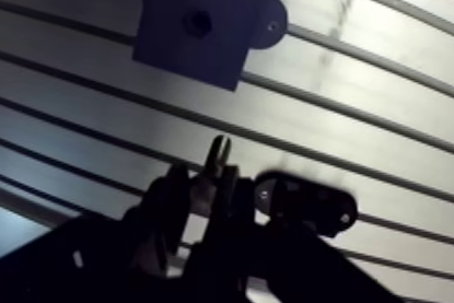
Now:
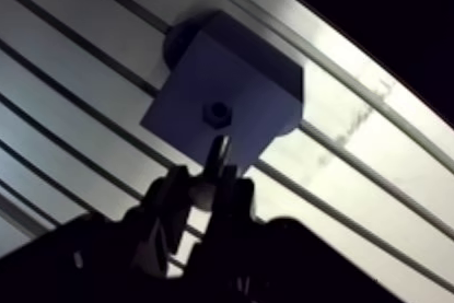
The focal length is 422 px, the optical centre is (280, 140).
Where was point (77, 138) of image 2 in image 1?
[92, 118]
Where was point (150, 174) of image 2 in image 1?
[168, 127]
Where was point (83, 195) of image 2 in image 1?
[114, 174]
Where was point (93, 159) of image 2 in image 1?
[113, 133]
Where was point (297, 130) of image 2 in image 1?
[287, 36]
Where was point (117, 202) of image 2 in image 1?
[147, 171]
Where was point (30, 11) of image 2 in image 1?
[21, 15]
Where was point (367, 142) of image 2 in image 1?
[360, 28]
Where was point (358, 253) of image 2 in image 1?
[395, 151]
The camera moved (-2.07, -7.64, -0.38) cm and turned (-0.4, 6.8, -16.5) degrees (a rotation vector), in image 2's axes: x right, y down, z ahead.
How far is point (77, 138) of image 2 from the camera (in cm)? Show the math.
Match in image 1: (92, 118)
Lens distortion: too large to triangulate
Depth by eye ≈ 34.6 cm
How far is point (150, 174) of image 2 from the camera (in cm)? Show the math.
Match in image 1: (168, 127)
Lens distortion: too large to triangulate
Depth by eye ≈ 35.8 cm
